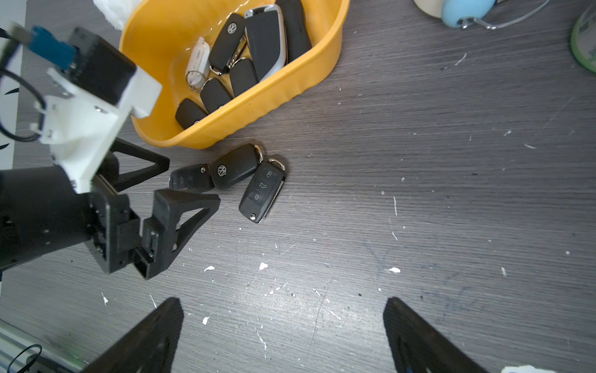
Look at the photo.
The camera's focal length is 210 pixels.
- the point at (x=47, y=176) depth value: 0.14 meters.
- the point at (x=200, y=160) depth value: 0.28 meters.
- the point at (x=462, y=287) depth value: 0.18 meters.
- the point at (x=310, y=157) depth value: 0.23 meters.
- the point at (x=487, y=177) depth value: 0.18 meters.
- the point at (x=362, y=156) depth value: 0.21 meters.
